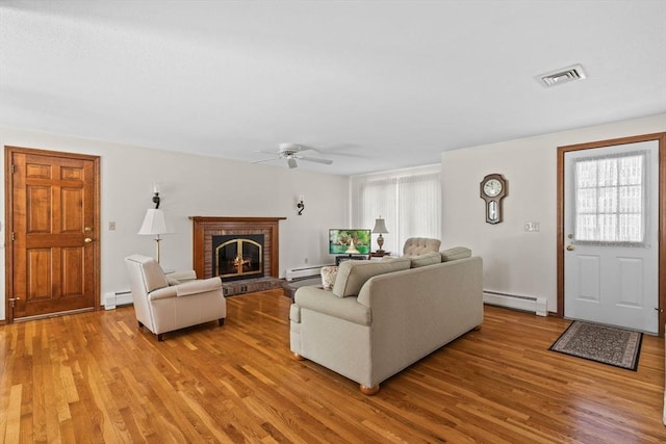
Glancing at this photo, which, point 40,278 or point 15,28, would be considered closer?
point 15,28

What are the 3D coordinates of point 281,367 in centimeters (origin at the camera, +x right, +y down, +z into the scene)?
(-43, 121, 271)

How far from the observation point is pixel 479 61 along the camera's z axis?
227 centimetres

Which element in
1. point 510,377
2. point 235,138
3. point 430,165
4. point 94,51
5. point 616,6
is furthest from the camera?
point 430,165

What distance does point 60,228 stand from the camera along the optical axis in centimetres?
419

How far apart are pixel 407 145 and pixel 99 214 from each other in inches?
172

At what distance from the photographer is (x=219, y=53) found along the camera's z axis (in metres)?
2.17

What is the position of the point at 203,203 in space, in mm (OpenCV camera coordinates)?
(-2159, -312, 5457)

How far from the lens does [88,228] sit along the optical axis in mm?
4379

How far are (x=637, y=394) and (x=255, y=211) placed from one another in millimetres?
5439

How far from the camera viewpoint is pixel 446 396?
7.40ft

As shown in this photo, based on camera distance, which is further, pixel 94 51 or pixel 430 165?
pixel 430 165

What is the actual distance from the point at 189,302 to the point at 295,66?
8.64ft

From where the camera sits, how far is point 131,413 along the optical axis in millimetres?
2070

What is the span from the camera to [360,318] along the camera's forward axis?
2.28 metres

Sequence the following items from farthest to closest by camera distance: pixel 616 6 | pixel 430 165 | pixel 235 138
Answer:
1. pixel 430 165
2. pixel 235 138
3. pixel 616 6

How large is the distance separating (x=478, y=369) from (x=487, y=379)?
0.53ft

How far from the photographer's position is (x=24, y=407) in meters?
2.13

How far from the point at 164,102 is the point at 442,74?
2.45 metres

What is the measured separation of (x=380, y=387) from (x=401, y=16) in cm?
240

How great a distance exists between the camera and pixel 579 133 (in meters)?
3.93

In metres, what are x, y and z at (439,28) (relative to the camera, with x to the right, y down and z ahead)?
(0.61, -1.12, 1.89)

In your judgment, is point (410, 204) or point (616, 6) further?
point (410, 204)
